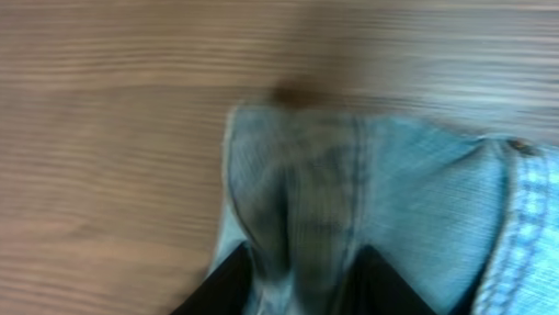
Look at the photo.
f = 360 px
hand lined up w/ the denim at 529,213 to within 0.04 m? Nope
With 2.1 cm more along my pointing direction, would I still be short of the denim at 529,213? Yep
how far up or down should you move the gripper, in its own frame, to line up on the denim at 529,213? 0.024 m down
